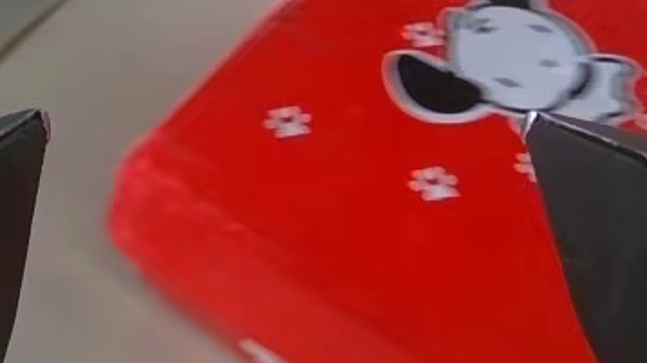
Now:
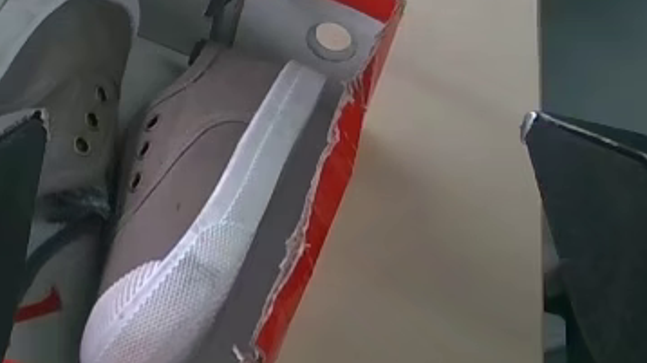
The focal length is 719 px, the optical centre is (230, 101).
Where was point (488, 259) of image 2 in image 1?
out of view
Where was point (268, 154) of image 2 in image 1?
out of view
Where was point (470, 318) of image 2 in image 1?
out of view
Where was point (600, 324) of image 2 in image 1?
on the gripper
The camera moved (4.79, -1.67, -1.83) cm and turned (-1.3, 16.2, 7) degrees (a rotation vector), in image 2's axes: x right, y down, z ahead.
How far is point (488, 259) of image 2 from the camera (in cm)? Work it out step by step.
Same point in image 1: out of view, so can't triangulate
Depth ~ 30.9 cm
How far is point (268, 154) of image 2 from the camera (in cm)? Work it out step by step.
Same point in image 1: out of view, so can't triangulate
Depth ~ 25.1 cm
